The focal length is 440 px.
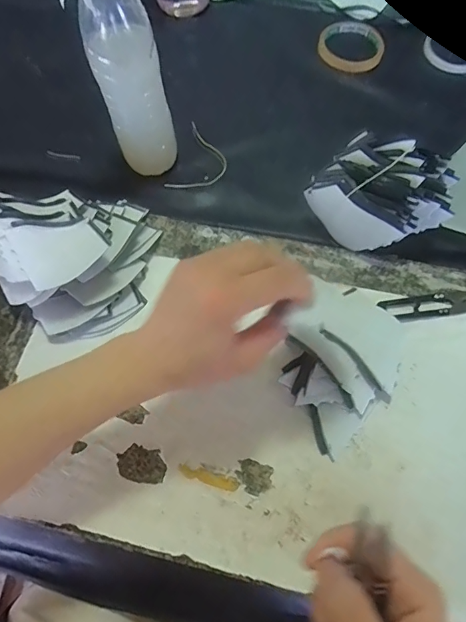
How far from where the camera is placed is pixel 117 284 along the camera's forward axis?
0.404 meters

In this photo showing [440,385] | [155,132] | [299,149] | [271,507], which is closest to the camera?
[271,507]

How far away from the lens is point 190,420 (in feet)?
1.215

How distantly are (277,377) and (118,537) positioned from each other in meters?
0.178

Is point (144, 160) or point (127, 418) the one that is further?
point (144, 160)

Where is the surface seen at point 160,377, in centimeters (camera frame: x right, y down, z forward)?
(-4.5, 4.1, 27.0)

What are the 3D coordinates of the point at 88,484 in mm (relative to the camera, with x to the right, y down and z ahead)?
(-118, 141, 355)

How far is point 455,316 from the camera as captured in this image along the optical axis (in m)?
0.405

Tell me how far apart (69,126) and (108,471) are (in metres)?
0.425

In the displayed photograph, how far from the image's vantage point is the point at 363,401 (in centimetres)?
36.6

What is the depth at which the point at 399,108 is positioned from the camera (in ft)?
1.815

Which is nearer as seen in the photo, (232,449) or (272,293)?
(272,293)

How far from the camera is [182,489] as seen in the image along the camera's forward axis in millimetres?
351

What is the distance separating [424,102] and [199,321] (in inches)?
18.92

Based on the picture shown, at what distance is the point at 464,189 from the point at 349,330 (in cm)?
22.8

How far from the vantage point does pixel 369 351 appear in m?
0.381

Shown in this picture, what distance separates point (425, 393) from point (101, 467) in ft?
0.930

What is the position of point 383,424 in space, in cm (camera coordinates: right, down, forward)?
(12.8, 9.6, 36.9)

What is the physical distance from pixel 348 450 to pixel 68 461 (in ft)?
0.761

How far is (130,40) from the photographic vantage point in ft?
1.247

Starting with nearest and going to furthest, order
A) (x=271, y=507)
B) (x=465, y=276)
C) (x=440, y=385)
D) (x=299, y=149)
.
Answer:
(x=271, y=507) → (x=440, y=385) → (x=465, y=276) → (x=299, y=149)

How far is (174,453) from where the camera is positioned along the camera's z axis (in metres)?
0.362

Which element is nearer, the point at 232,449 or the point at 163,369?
the point at 163,369
